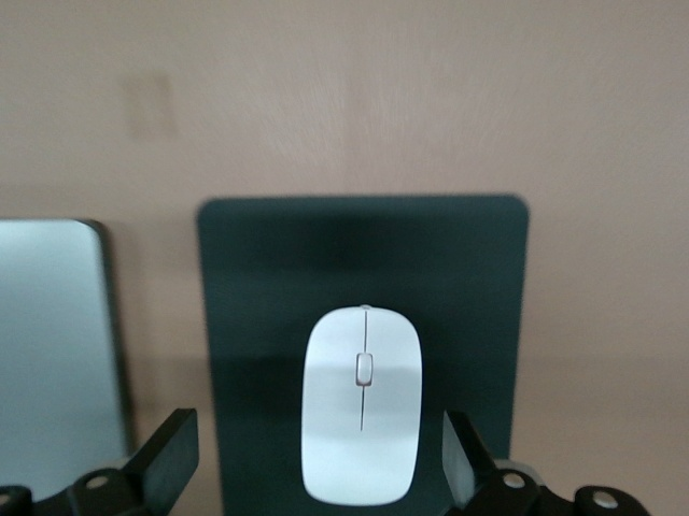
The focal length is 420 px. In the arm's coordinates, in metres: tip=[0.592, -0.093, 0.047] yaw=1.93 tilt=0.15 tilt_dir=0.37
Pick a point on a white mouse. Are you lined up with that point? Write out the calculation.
White mouse: at (363, 403)
Going straight down, the gripper lands at: (327, 363)
Offset right in the picture ≈ 0.018 m
Offset up in the picture ≈ -0.022 m
Picture right, in the arm's axes = (cos(yaw), sin(yaw)) = (cos(1.93), sin(1.93)) = (-0.352, 0.936)
Picture up, in the arm's axes = (-sin(yaw), cos(yaw)) = (-0.936, -0.352)
Move = offset right × picture right + offset up × picture up = 0.018 × (-0.352, 0.936) + (-0.022) × (-0.936, -0.352) = (0.014, 0.025) m
Goal = tip + move = (0.592, -0.093) + (0.014, 0.025) = (0.606, -0.068) m
Distance to move = √(0.014² + 0.025²) = 0.029 m
Lined up (within 0.02 m)? 0.029 ≥ 0.02, so no
